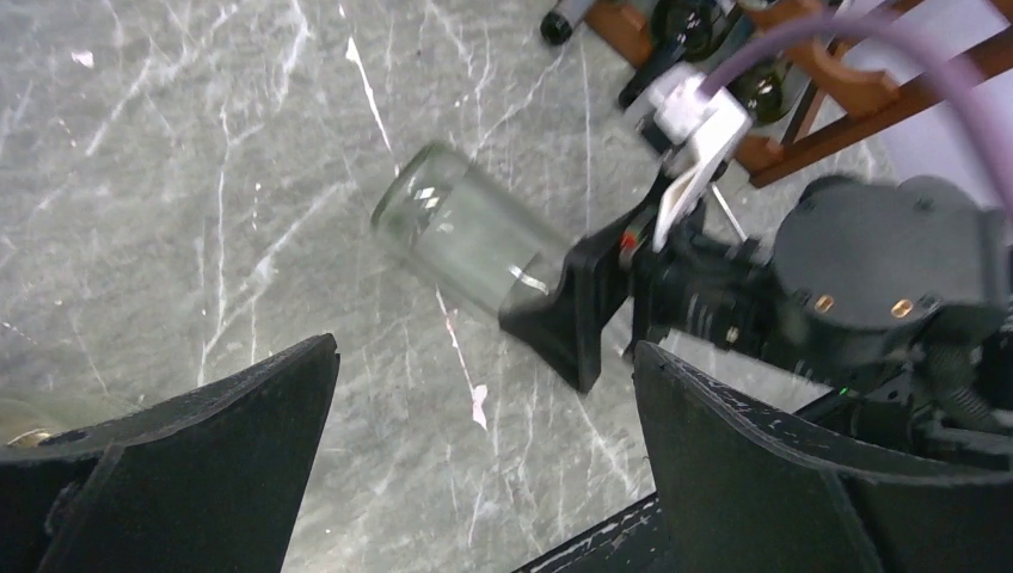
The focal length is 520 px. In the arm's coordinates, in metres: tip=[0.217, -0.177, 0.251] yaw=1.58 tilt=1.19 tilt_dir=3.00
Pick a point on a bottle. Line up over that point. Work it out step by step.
Bottle: at (553, 26)
Going straight down, the gripper lands at: (370, 398)
Offset right in the picture ≈ 0.124 m
Offset up in the picture ≈ 0.324 m
Picture right, in the arm's axes = (cos(yaw), sin(yaw)) = (cos(1.58), sin(1.58)) = (-0.009, 1.000)
Picture up, in the arm's axes = (-sin(yaw), cos(yaw)) = (-1.000, -0.009)
Move = offset right × picture right + offset up × picture up = 0.124 × (-0.009, 1.000) + 0.324 × (-1.000, -0.009) = (-0.325, 0.121) m
Target = tip + move = (0.217, -0.177) + (-0.325, 0.121) = (-0.108, -0.056) m
Distance to move = √((-0.325)² + 0.121²) = 0.347 m
Lined up before moving (within 0.02 m)? 0.347 ≥ 0.02, so no
